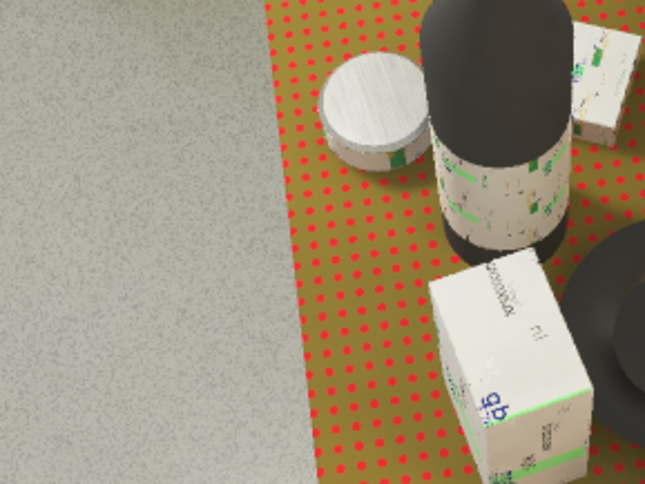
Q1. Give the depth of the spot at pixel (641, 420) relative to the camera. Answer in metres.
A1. Around 0.98 metres.

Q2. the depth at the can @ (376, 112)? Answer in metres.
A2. Around 1.08 metres.

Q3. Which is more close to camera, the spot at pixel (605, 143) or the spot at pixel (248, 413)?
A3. The spot at pixel (605, 143).

